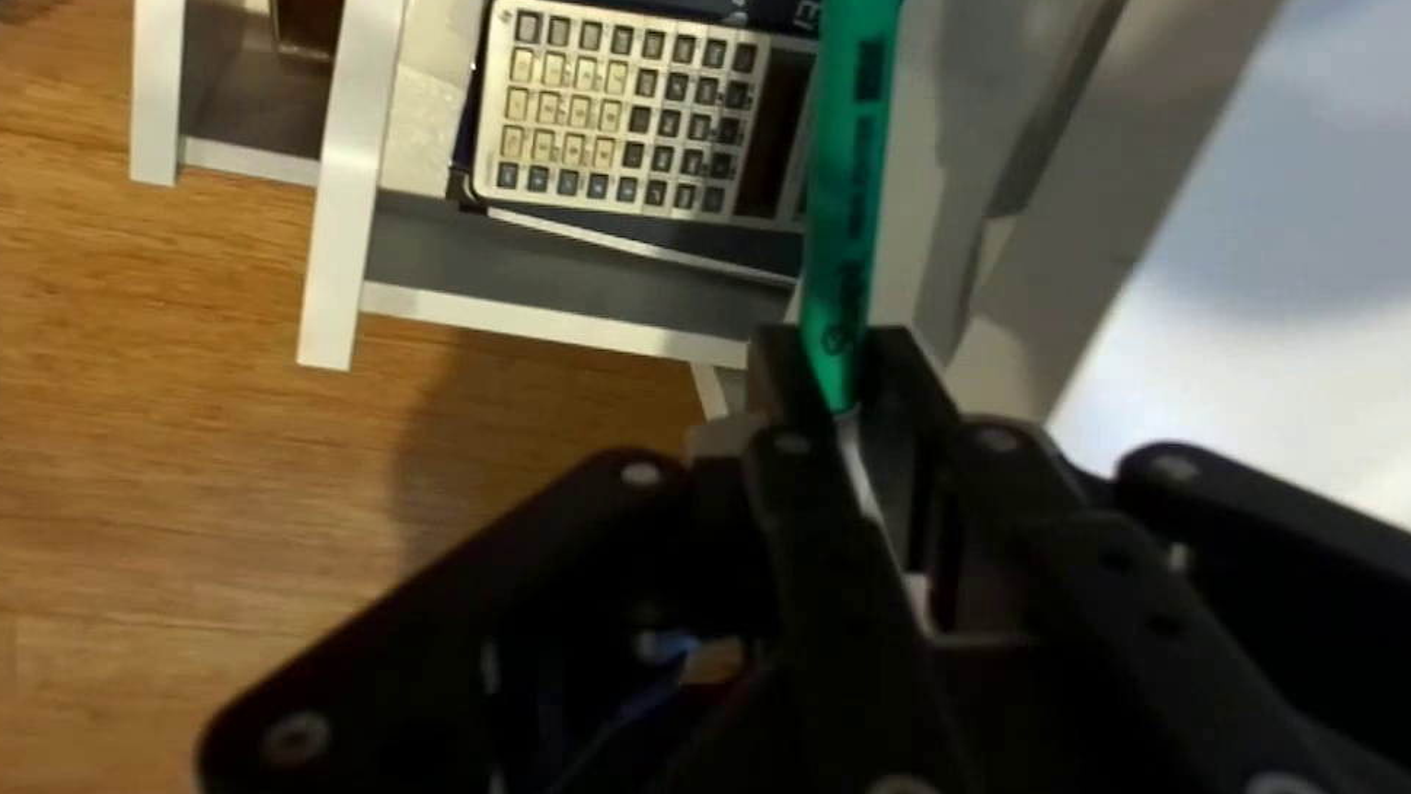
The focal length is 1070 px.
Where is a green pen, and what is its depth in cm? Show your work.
Location: (865, 12)
Edges: (813, 75), (892, 82)
Apparent size = √((892 - 813)² + (82 - 75)²) = 79 px
Physical size ≈ 1.0 cm
Distance from the camera = focal length · physical size / apparent size = 1070 · 1.0 / 79 = 13.5 cm
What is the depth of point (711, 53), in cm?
35.5
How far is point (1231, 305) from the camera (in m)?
0.169
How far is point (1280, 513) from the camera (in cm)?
11.1
